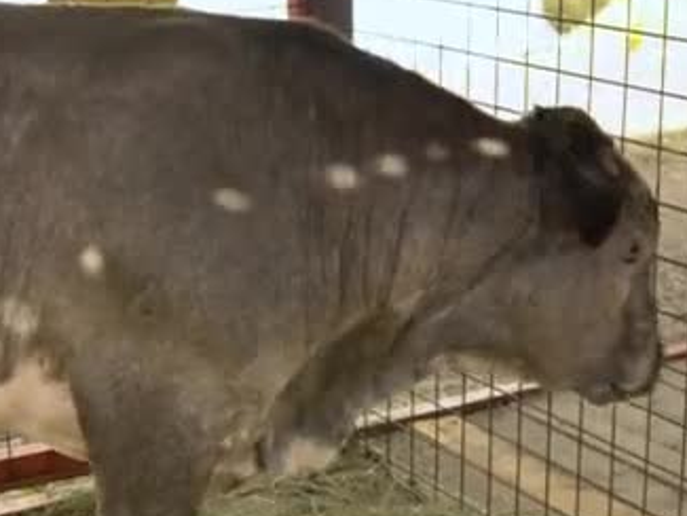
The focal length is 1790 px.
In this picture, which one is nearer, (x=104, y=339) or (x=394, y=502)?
(x=104, y=339)

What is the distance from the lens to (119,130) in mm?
3330

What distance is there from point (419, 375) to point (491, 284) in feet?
0.86

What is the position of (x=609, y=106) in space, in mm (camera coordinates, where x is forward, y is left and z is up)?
(9266, -1361, 773)

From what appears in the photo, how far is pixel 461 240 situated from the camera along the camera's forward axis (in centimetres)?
366

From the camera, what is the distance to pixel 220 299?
11.0 feet

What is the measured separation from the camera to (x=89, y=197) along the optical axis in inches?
130

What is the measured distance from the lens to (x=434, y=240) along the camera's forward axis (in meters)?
3.64

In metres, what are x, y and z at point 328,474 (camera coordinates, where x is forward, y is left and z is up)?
(5.34, 0.04, -0.65)

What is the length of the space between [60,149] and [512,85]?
591 centimetres

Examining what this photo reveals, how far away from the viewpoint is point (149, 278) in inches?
130

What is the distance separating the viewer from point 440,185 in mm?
3623

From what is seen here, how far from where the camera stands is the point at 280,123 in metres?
3.46

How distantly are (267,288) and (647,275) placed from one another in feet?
3.07

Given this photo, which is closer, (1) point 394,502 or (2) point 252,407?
(2) point 252,407

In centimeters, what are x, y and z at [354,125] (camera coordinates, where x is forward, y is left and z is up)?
(354, -2, 26)

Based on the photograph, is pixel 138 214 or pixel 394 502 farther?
pixel 394 502

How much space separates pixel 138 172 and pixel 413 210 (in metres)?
0.61

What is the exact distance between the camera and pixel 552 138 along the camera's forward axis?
3687 millimetres

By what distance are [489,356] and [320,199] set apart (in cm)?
61

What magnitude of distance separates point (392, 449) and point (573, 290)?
1.85 meters
